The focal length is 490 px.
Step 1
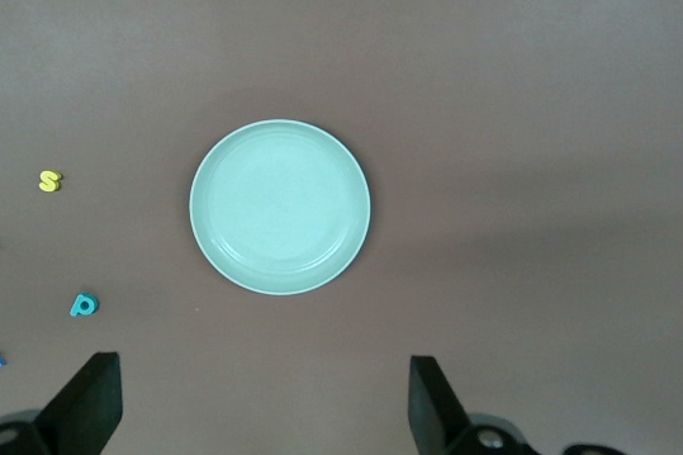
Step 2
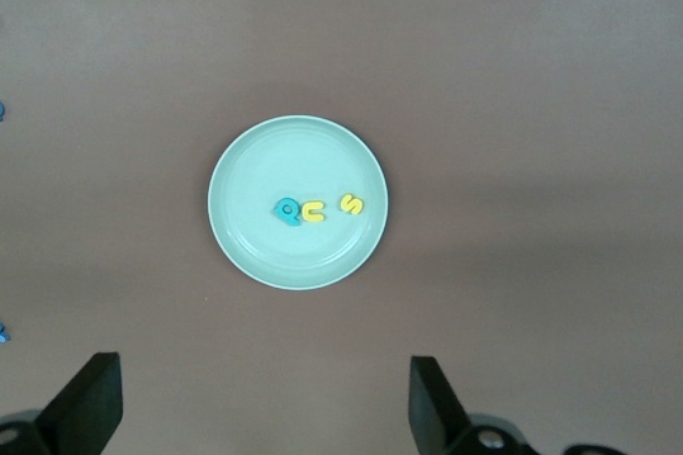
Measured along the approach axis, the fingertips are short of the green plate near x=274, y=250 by 40.5cm.
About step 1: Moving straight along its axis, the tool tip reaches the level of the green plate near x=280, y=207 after 39.6cm.
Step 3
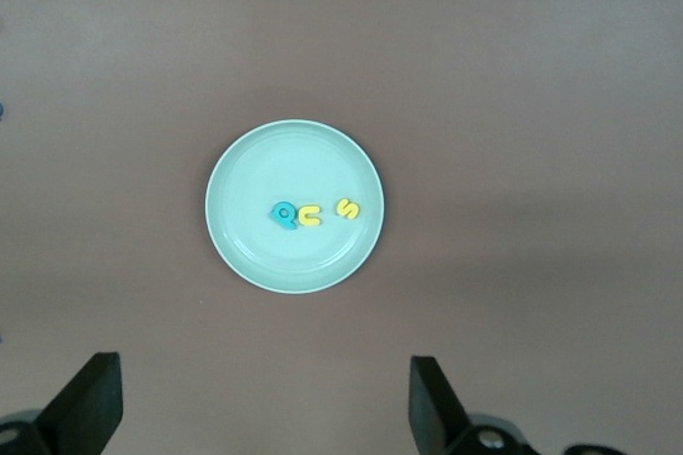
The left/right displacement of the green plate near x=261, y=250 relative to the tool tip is 3.3cm left.
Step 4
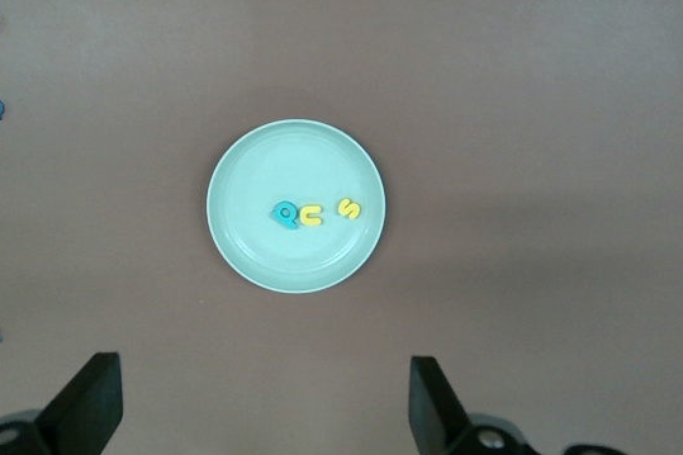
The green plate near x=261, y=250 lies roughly 41.1cm from the fingertips.
